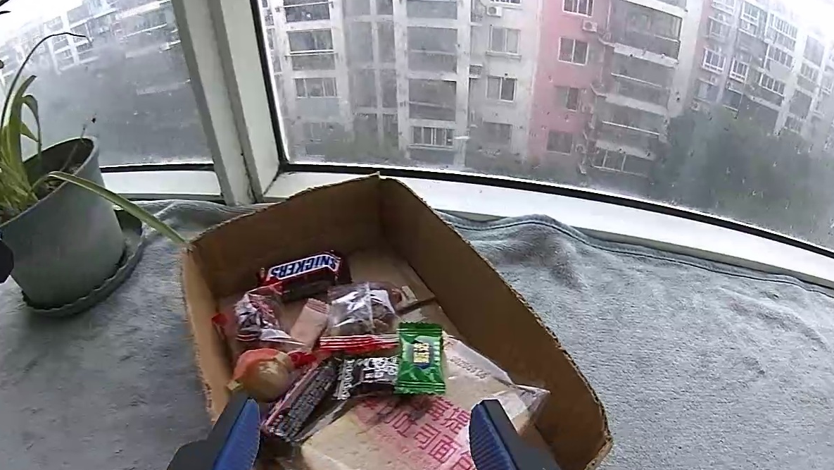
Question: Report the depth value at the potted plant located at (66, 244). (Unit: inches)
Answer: The potted plant located at (66, 244) sits about 12.1 inches away.

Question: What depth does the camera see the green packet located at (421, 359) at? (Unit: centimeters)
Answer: I'd say 22.6 centimeters.

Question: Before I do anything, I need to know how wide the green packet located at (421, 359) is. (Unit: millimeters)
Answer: Just about 25 millimeters.

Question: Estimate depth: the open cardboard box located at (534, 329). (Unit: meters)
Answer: It's 0.225 meters away.

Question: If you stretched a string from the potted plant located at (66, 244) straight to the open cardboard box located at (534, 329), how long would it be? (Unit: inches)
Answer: About 14.3 inches, straight-line.

